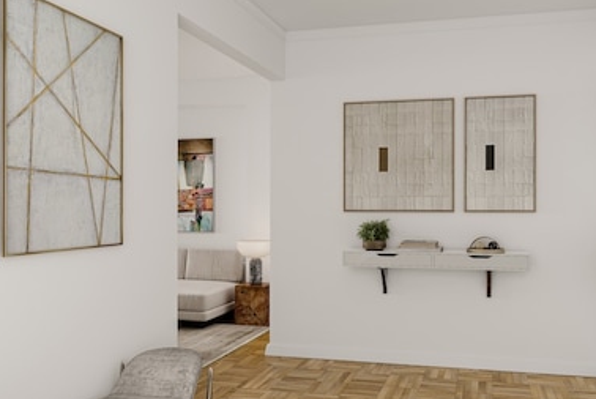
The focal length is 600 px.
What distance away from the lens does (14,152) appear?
227 cm

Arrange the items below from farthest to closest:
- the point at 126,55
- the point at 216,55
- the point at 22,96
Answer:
the point at 216,55
the point at 126,55
the point at 22,96

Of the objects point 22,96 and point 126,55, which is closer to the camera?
point 22,96

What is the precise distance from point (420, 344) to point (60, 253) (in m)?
3.04

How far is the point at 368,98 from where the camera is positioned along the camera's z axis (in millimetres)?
4869

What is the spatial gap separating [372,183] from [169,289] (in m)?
2.07

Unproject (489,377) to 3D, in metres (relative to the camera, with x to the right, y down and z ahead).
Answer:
(1.40, 1.30, 4.27)

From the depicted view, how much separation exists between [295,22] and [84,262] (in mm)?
2895

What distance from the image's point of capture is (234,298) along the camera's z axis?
21.6 ft

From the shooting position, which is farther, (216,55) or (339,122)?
(216,55)

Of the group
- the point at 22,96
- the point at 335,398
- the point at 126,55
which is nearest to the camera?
the point at 22,96

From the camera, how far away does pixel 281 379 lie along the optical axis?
14.2ft

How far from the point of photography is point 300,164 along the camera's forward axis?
5.06 m

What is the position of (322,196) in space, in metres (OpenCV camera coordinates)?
(0.21, -0.03, 4.98)

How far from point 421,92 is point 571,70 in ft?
3.73

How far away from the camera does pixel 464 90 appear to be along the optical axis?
462cm

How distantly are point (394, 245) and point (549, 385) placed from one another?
60.1 inches

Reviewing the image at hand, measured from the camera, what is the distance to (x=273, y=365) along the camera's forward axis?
4.75 meters

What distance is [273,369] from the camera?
4603 millimetres

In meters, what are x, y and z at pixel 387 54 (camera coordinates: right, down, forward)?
(0.73, -1.18, 4.83)

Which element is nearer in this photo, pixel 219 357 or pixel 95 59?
pixel 95 59

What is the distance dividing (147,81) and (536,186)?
9.58ft

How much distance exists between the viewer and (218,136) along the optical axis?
7023 mm
